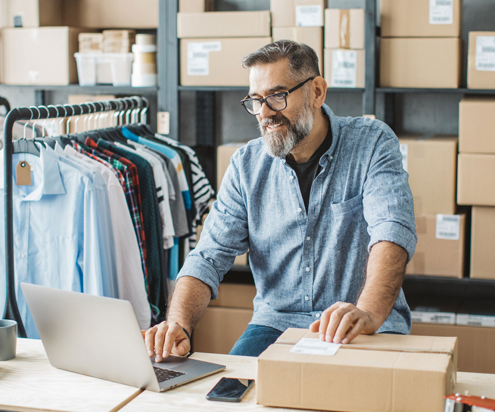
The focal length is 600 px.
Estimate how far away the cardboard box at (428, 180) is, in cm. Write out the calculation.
Edge pixels: (428, 137), (428, 214)
Real size ≈ 32.4 cm
Size in pixels = 214 - 137 = 77 px
Distance from the camera = focal length * real size / size in pixels = 600 * 32.4 / 77 = 252.5 cm
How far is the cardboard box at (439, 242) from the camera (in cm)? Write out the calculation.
Edge pixels: (437, 214), (437, 275)
Real size ≈ 26.7 cm
Size in pixels = 275 - 214 = 61 px
Distance from the camera = focal length * real size / size in pixels = 600 * 26.7 / 61 = 262.6 cm
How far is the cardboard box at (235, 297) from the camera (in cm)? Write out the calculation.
Edge pixels: (208, 303), (253, 306)
Real size ≈ 21.2 cm
Size in pixels = sqrt((253 - 208)^2 + (306 - 303)^2) = 45 px
Distance from the camera = focal length * real size / size in pixels = 600 * 21.2 / 45 = 282.7 cm
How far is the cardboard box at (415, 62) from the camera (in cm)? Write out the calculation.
Edge pixels: (379, 62), (460, 62)
Real size ≈ 33.8 cm
Size in pixels = 460 - 379 = 81 px
Distance from the camera = focal length * real size / size in pixels = 600 * 33.8 / 81 = 250.4 cm
